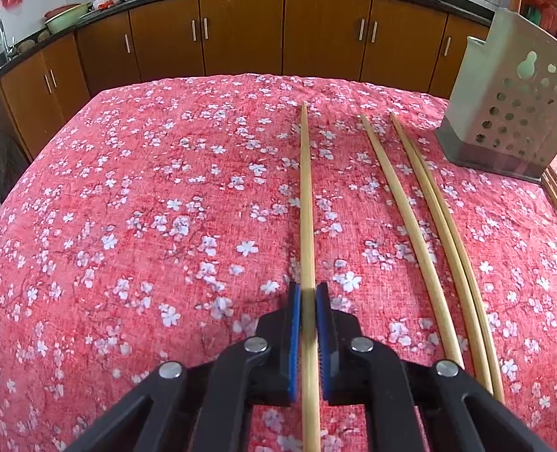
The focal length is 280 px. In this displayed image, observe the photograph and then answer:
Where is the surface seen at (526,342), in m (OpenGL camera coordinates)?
(0.142, -0.069, -0.100)

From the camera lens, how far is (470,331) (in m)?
0.11

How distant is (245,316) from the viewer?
124 millimetres

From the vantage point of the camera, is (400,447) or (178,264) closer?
(400,447)

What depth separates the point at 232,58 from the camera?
1.12 m

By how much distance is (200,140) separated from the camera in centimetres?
21.4

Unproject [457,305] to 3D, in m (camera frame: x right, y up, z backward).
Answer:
(0.096, -0.044, -0.122)

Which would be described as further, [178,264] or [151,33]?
[151,33]

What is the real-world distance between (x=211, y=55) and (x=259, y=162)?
1231 mm

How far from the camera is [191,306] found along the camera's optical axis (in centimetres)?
12.7

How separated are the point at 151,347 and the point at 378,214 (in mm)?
148

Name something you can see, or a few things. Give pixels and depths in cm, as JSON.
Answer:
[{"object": "perforated beige utensil holder", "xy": [520, 111], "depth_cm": 14.1}, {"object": "pale bamboo chopstick", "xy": [306, 183], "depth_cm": 17.6}]

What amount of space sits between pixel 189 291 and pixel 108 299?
0.163ft

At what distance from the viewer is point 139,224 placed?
6.25 inches

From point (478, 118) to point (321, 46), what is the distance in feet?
3.80

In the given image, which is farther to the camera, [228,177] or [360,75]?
[360,75]

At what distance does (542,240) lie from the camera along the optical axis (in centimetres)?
14.3

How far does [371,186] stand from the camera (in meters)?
0.18
